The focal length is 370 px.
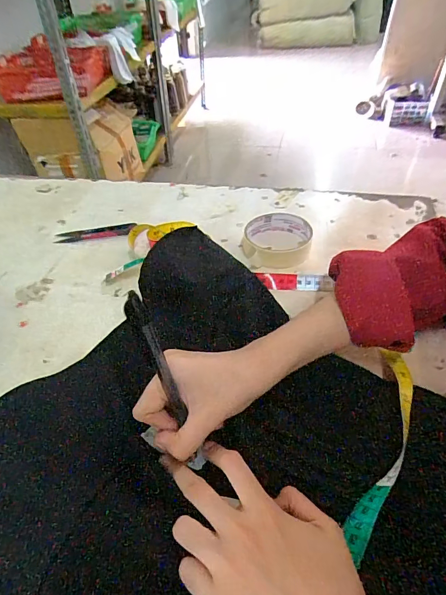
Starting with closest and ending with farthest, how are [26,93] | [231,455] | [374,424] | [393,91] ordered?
[231,455] → [374,424] → [26,93] → [393,91]

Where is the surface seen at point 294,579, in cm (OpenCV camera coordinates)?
(4.1, 15.9, 19.0)

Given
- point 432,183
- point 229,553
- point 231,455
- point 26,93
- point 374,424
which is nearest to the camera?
point 229,553

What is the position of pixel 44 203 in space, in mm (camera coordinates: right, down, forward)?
(-289, -147, 598)

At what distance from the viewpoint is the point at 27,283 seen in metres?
0.451

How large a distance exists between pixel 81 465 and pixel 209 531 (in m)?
0.138

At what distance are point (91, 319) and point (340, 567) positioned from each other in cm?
32.6

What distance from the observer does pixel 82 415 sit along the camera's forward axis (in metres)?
0.306

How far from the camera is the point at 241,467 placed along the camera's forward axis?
0.248 meters

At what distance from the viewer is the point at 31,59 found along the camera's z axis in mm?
1370

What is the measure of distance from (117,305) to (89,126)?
53.43 inches

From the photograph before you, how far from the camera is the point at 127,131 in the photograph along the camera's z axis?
1.743m

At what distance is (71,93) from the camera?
1.395m

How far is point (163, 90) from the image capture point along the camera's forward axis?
241.4cm

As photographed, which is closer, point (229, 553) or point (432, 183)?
point (229, 553)

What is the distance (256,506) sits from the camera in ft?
0.743

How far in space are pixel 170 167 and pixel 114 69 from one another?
2.488 ft

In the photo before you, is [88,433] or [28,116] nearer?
[88,433]

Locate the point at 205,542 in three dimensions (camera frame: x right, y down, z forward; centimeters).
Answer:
(-1.1, 15.4, 21.0)

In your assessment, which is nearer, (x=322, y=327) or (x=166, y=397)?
(x=166, y=397)

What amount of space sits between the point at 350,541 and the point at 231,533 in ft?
0.269

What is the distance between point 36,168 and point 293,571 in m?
1.719

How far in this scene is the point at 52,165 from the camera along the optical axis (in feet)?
5.054
